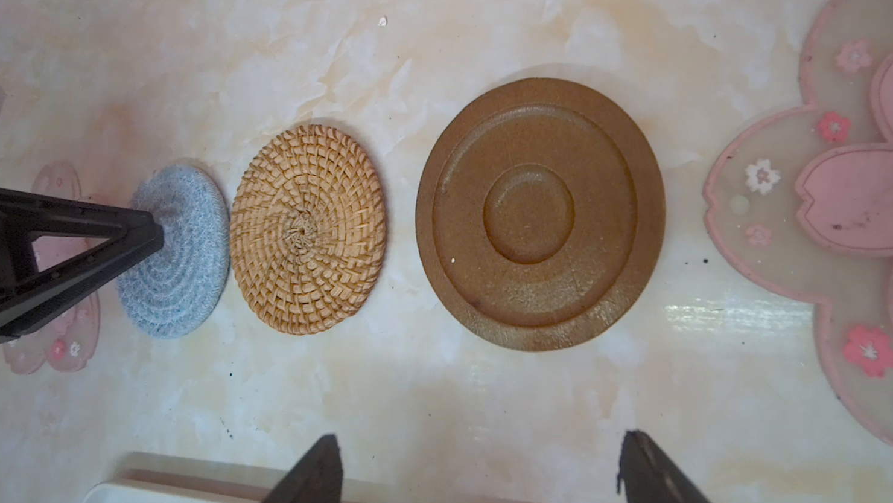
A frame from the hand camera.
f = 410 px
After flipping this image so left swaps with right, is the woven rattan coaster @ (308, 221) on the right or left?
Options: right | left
right
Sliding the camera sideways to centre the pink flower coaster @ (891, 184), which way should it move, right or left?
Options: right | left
right
